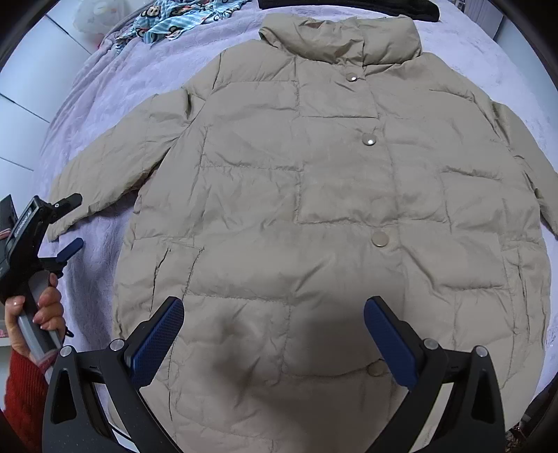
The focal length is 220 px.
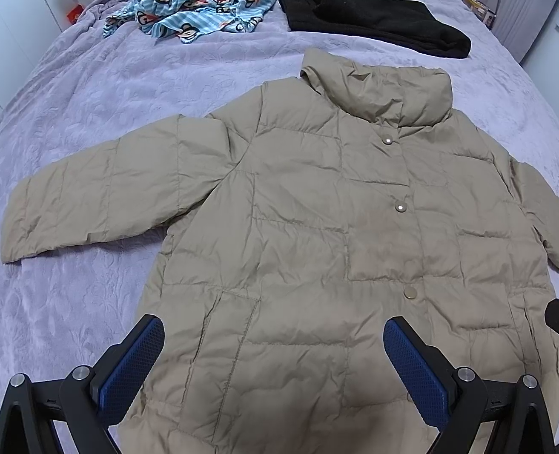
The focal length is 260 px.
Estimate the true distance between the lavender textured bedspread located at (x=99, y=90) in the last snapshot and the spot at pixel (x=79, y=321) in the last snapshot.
0.456m
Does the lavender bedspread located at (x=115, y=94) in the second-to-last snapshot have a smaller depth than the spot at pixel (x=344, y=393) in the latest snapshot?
no
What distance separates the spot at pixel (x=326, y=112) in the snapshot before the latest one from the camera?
0.204m
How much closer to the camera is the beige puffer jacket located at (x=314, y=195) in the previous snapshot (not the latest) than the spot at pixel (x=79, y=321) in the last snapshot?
0.032m
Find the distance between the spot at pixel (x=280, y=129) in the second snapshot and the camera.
0.299m
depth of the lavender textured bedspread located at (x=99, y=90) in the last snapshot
0.402m
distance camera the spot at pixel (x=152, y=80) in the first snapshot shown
0.303m
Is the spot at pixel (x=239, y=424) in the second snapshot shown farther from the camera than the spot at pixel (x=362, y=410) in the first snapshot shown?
yes
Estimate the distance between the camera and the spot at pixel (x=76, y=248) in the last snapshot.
0.275m
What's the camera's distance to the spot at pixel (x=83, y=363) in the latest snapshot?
0.215m
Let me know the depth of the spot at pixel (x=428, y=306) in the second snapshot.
0.232m
